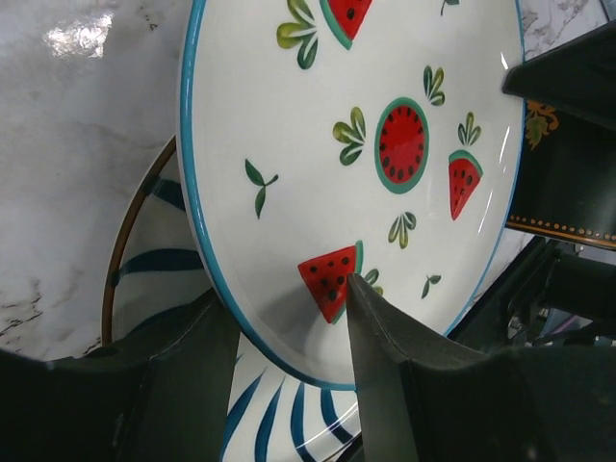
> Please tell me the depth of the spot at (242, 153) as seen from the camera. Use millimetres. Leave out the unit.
118
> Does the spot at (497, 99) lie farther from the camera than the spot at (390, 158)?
Yes
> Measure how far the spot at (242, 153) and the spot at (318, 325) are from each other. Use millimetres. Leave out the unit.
75
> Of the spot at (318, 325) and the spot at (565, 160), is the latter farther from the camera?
Yes
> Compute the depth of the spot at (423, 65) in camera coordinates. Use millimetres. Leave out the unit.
169
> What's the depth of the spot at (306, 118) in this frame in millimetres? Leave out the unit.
133
